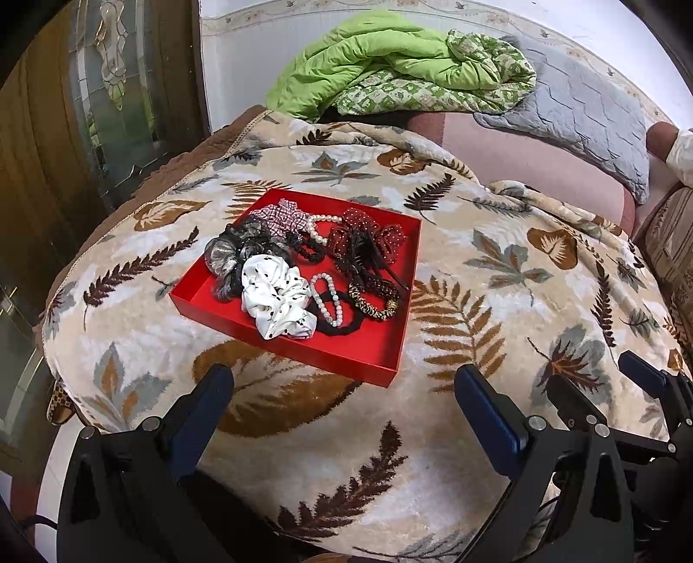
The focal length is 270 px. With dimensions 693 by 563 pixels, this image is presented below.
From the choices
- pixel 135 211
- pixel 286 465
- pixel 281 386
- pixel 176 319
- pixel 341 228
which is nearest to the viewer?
pixel 286 465

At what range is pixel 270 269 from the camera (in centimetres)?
23.8

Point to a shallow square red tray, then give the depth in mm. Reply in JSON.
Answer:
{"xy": [373, 347], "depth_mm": 249}

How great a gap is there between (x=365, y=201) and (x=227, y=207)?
23.5cm

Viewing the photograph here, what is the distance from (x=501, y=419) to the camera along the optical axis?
0.069 m

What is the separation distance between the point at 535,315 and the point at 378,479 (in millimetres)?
281

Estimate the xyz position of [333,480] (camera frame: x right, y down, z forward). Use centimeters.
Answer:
(-0.9, 14.8, 16.7)

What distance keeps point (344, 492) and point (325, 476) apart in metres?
0.020

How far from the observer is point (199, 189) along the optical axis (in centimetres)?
45.4

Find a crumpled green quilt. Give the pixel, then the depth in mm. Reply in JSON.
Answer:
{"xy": [390, 74], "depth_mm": 543}

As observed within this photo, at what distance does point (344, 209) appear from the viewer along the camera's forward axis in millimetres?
374

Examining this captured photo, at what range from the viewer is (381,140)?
22.89 inches

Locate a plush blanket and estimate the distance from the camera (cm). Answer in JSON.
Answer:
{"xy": [455, 269], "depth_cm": 33.6}

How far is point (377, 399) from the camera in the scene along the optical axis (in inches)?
8.42

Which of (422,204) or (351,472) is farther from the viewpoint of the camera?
(422,204)

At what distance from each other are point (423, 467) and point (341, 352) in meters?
0.129

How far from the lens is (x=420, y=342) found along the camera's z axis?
0.841ft

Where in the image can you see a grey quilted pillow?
(585,113)

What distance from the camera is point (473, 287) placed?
31.5 cm

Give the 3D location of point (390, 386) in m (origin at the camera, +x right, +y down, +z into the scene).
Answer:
(0.041, 0.086, 0.223)

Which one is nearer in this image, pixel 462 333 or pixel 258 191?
pixel 462 333

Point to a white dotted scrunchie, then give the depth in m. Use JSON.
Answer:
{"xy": [277, 303], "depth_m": 0.205}
